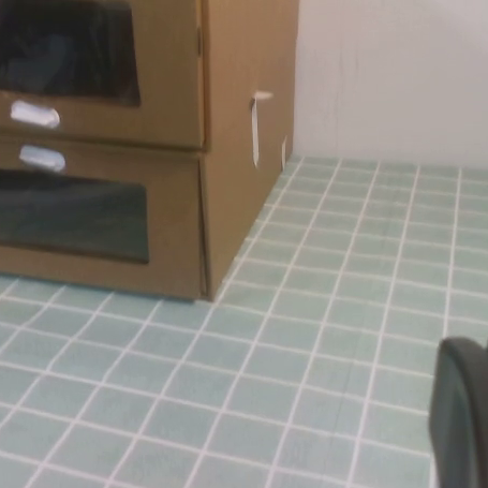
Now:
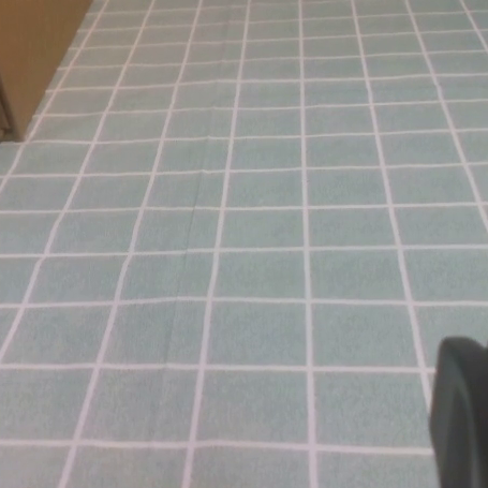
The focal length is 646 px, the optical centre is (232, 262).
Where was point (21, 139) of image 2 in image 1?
[212, 301]
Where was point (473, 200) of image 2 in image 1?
out of view
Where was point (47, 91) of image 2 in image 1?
[235, 259]
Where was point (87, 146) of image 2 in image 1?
[262, 317]
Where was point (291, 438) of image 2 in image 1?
out of view
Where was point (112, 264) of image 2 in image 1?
[273, 431]
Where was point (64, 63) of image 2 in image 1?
[251, 235]
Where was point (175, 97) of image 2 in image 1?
[338, 284]
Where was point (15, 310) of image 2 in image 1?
[197, 455]
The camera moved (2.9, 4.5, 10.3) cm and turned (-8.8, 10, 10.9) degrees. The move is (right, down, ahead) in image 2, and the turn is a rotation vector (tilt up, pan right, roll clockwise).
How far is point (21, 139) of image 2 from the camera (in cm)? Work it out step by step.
Match in image 1: (212, 301)
Lens distortion: small
Corrected for the turn = (212, 301) rotated by (8.8, -10, -10.9) degrees = (96, 216)
Disparity in y = 216 − 139 = 77 px
Pixels from centre = 216 − 262 = -46 px
Depth = (focal length × move down − pixels from centre × move ahead) ÷ disparity = (646 × 4.5 − (-46) × 10.3) ÷ 77 = (2907 − (-473.8)) ÷ 77 = 3380.8 ÷ 77 = 43.9 cm
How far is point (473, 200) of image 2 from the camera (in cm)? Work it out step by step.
Match in image 1: out of view, so can't triangulate
Depth ≈ 36.2 cm
